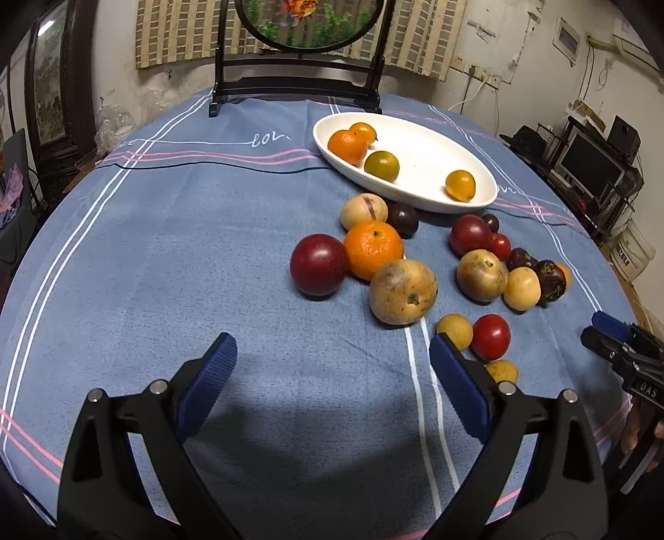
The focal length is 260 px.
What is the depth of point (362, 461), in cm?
10.3
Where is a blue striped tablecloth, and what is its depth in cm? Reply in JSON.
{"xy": [166, 270], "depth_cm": 16.2}
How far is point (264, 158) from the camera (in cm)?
28.2
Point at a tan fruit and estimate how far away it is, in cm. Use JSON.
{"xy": [403, 291], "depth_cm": 14.3}
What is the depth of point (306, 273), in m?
0.151
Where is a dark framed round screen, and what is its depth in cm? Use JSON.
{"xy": [299, 83], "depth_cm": 44.8}
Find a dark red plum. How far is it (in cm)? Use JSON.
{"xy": [318, 264], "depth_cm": 15.0}
